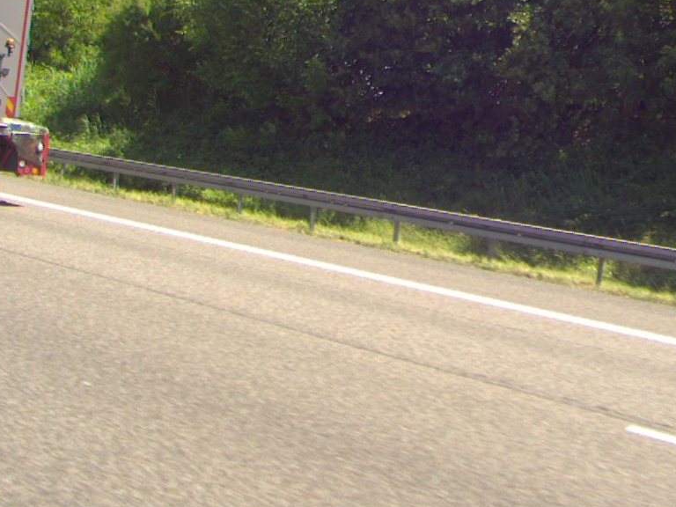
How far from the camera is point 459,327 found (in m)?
8.57

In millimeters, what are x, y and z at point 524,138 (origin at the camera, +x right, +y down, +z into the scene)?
(4569, -2677, 20771)

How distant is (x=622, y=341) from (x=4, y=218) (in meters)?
8.97

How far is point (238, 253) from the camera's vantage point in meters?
12.5

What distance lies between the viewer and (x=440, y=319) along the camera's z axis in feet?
29.1

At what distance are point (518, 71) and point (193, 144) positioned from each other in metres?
10.0

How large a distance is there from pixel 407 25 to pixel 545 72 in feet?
11.8

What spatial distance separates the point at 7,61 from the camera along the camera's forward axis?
13880 mm

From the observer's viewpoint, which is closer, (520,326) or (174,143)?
(520,326)

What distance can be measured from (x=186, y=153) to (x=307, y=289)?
15594mm

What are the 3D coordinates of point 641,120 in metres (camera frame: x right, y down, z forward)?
(7.60, -3.18, 20.87)

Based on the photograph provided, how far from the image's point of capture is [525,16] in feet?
63.8

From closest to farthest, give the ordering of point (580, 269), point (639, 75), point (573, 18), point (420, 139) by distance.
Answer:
point (580, 269) → point (639, 75) → point (573, 18) → point (420, 139)

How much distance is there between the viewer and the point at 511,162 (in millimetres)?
20031

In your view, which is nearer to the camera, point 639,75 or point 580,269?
point 580,269

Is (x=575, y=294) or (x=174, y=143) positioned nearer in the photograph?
(x=575, y=294)

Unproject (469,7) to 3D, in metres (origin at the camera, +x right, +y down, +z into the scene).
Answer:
(3.36, -6.06, 21.59)

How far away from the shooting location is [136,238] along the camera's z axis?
12.8 meters

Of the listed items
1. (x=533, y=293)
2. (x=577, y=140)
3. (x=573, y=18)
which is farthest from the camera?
(x=577, y=140)

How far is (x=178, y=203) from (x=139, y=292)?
1100cm

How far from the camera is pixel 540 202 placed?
1854cm

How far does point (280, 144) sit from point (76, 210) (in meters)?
9.13

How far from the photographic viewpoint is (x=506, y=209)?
18826mm
